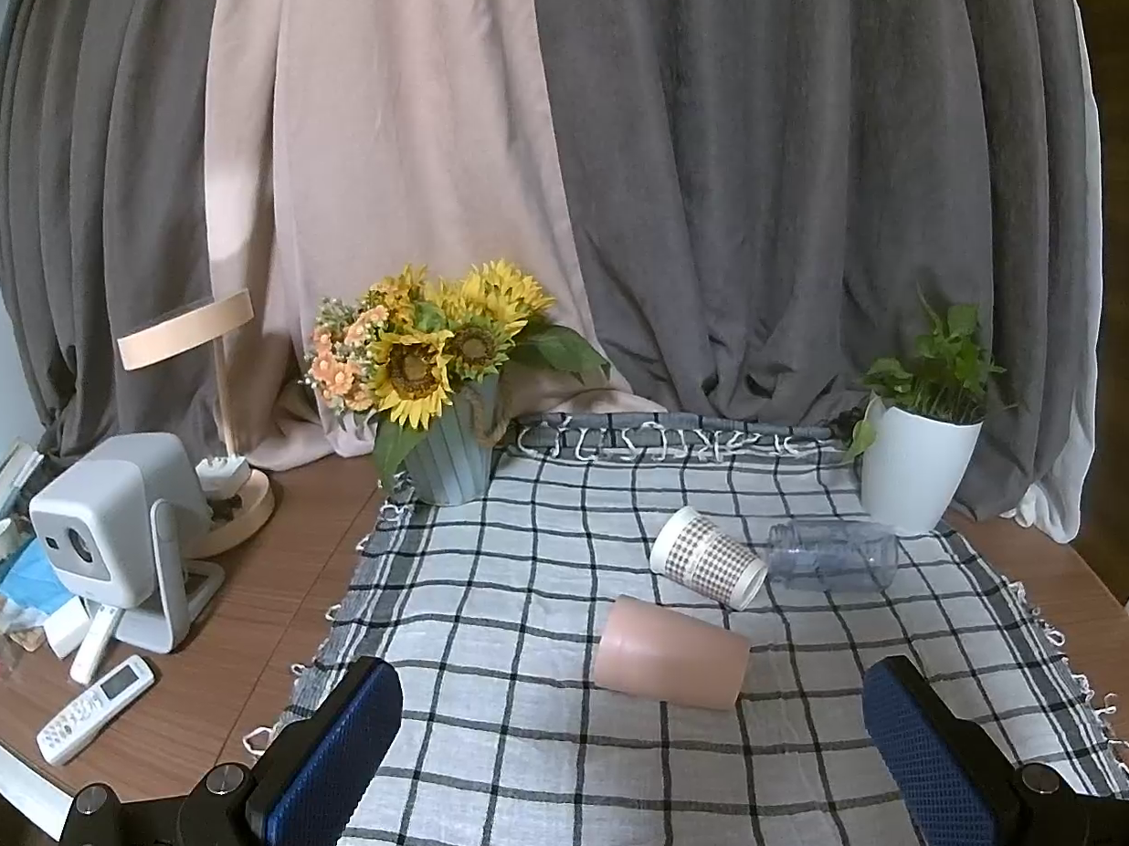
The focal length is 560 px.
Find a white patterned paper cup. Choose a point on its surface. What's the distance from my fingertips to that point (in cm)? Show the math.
Where the fingertips would meet: pixel (629, 647), depth ≈ 13.1 cm
White patterned paper cup: pixel (708, 558), depth ≈ 49.7 cm
Forward = object depth - fingertip depth = 49.7 - 13.1 = 36.6 cm
Right of the fingertips ≈ 7.0 cm
Down from the fingertips ≈ 1.7 cm
Straight-line distance = √(forward² + right² + down²) = √(36.6² + 7.0² + 1.7²) = 37.3 cm
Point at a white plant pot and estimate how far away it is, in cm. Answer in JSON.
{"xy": [918, 472], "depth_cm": 57.3}
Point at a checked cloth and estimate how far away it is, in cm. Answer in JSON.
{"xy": [548, 759], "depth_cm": 37.0}
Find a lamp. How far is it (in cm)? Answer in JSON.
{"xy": [191, 331], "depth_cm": 42.4}
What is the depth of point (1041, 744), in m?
0.350
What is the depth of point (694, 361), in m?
0.711
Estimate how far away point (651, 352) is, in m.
0.746
